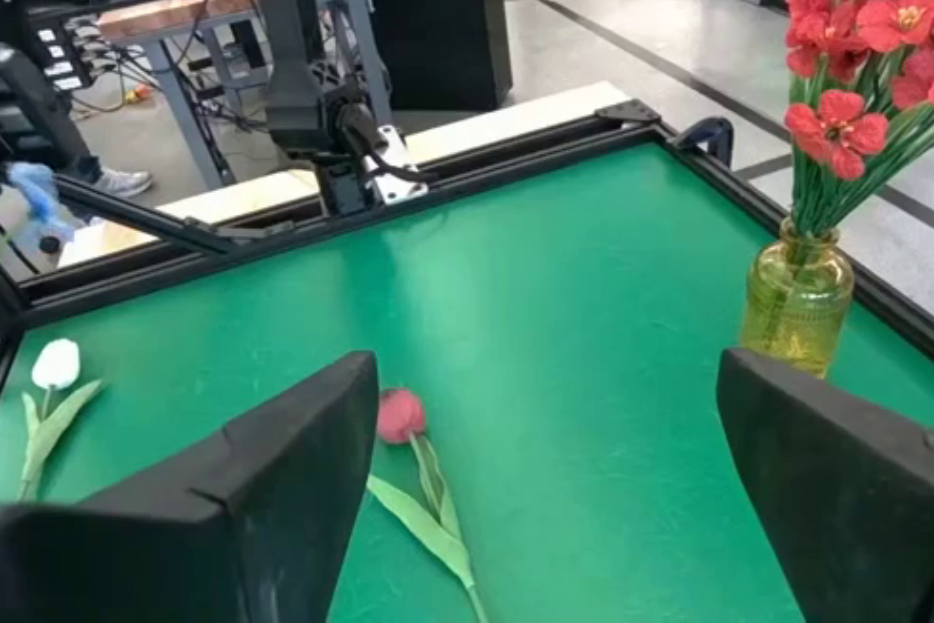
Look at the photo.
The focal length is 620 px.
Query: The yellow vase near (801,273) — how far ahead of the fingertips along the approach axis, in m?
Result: About 0.276 m
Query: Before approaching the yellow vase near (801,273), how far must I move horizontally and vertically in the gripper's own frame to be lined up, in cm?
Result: Right: 19.4 cm / down: 8.4 cm
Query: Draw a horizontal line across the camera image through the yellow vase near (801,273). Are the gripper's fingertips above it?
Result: No
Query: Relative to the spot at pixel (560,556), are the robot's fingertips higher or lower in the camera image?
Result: Higher
